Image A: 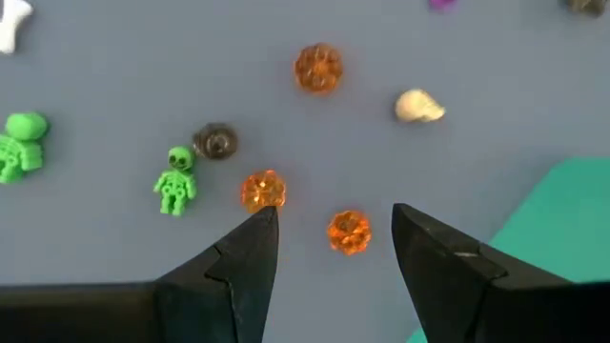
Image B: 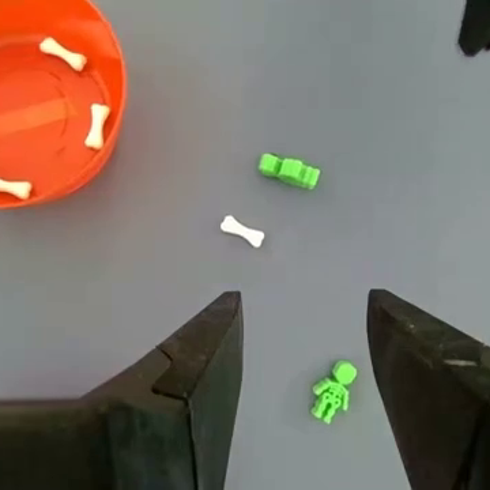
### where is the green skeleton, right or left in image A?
left

